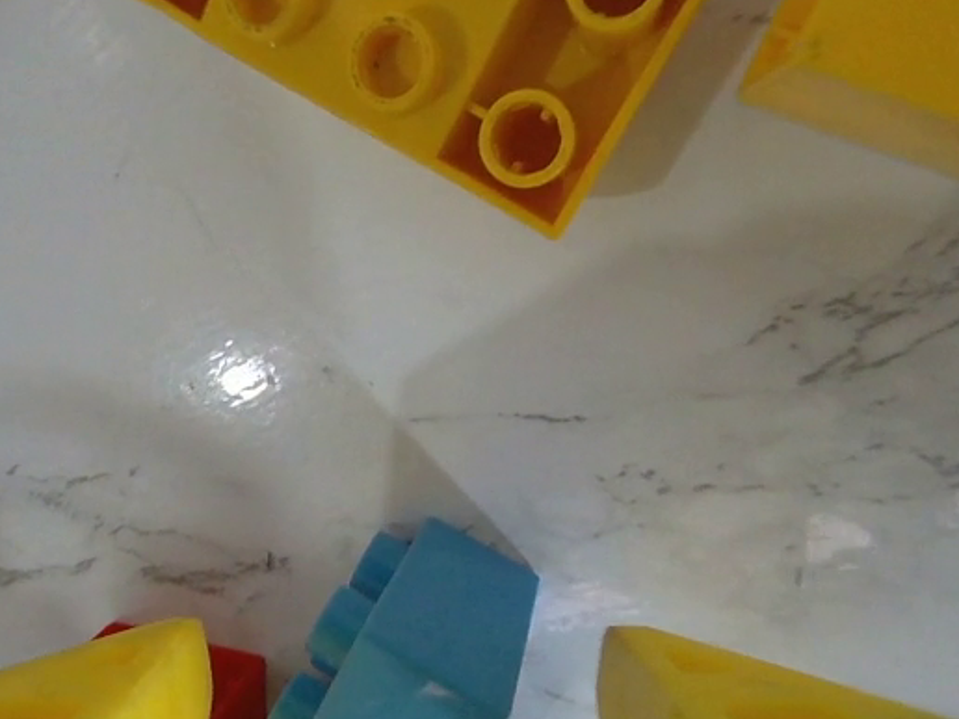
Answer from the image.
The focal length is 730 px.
Between the blue lego at (430,662) and the upturned yellow lego at (420,30), the object the gripper's fingertips would have to travel a shorter distance to reach is the blue lego.
Horizontal move in the image needed to bring the blue lego at (430,662) to the red lego at (231,705): left.
the on-screen vertical direction for getting the upturned yellow lego at (420,30) to the red lego at (231,705) is down
the upturned yellow lego at (420,30) is the destination; in depth from the camera, the red lego at (231,705) goes closer
